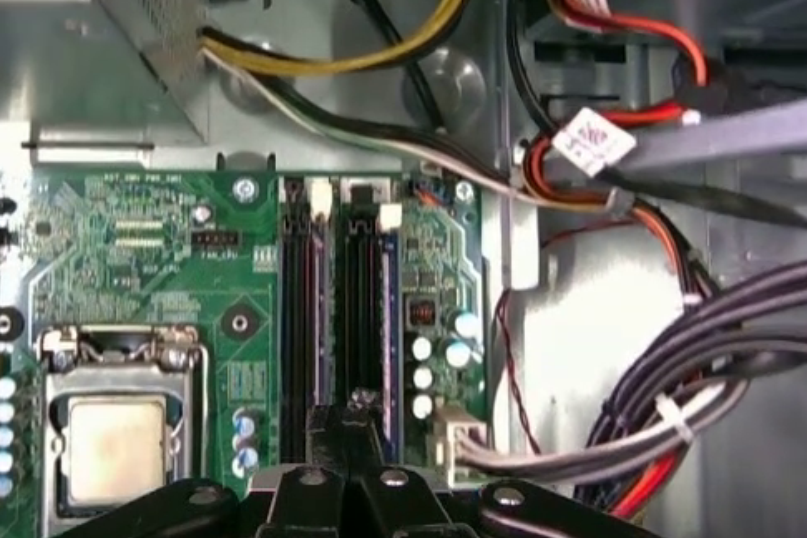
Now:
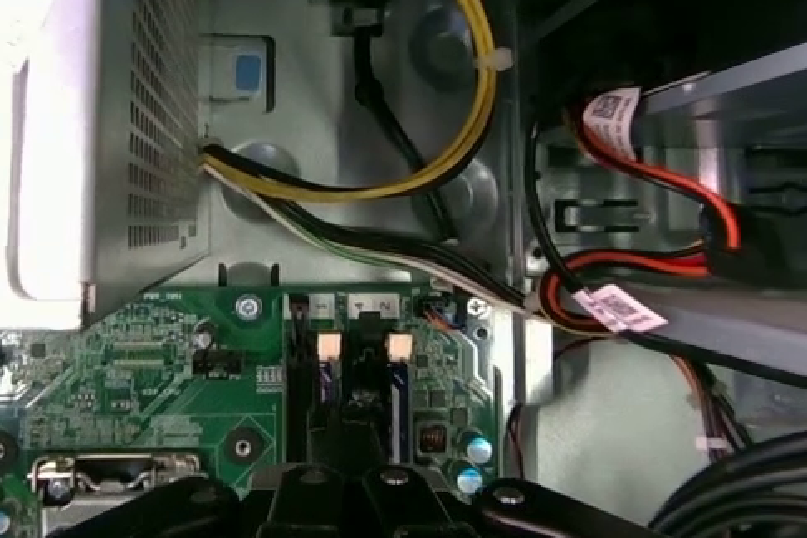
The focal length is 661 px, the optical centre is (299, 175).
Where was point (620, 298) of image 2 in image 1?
[594, 124]
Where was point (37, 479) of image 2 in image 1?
[42, 349]
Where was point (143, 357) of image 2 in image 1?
[144, 237]
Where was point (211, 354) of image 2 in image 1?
[210, 234]
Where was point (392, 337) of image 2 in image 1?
[383, 208]
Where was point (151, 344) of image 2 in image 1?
[152, 224]
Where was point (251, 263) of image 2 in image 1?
[248, 152]
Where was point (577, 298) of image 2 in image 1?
[556, 145]
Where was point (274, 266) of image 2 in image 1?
[271, 155]
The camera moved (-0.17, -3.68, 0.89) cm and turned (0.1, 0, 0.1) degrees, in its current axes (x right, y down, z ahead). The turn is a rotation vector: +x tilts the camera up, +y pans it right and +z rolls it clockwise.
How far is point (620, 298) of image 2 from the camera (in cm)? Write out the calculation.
In image 1: (594, 124)
Lens distortion: small
Corrected for the turn = (594, 124) rotated by (-0.1, 0, -0.1) degrees = (594, 125)
Shift in y = 125 − 298 = -173 px
Pixels from centre = 125 − 175 = -50 px
Depth = (focal length × move down − pixels from centre × move ahead) ÷ shift = (661 × (-3.68) − (-50) × 0.89) ÷ (-173) = (-2432.48 − (-44.5)) ÷ (-173) = -2387.98 ÷ (-173) = 13.8 cm
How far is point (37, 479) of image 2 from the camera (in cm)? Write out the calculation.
In image 1: (42, 349)
Lens distortion: small
Corrected for the turn = (42, 349) rotated by (-0.1, 0, -0.1) degrees = (42, 351)
Shift in y = 351 − 479 = -128 px
Pixels from centre = 351 − 175 = 176 px
Depth = (focal length × move down − pixels from centre × move ahead) ÷ shift = (661 × (-3.68) − 176 × 0.89) ÷ (-128) = (-2432.48 − 156.64) ÷ (-128) = -2589.12 ÷ (-128) = 20.2 cm
